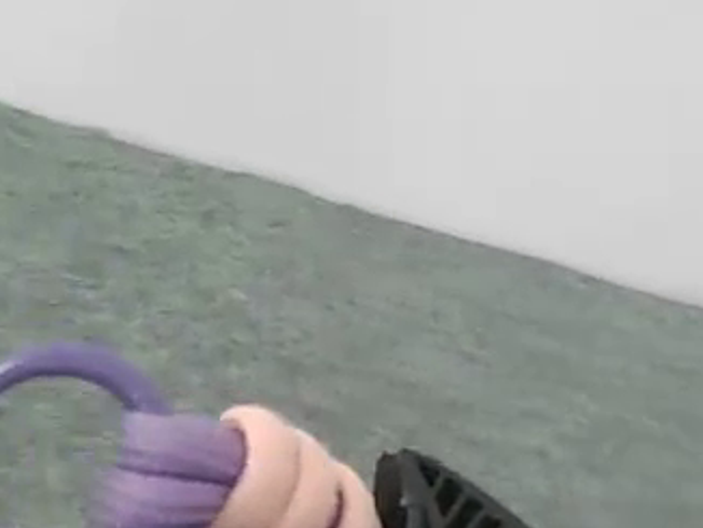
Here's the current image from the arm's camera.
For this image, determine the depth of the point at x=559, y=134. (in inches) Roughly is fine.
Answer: approx. 22 inches
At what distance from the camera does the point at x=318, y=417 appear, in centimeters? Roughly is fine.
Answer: approx. 41 centimeters
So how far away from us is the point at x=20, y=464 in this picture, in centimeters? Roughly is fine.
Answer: approx. 34 centimeters
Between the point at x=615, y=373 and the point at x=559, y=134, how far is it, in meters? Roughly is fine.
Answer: approx. 0.14 meters
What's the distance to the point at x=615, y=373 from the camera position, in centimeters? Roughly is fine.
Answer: approx. 53 centimeters
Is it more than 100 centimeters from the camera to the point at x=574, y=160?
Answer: nope
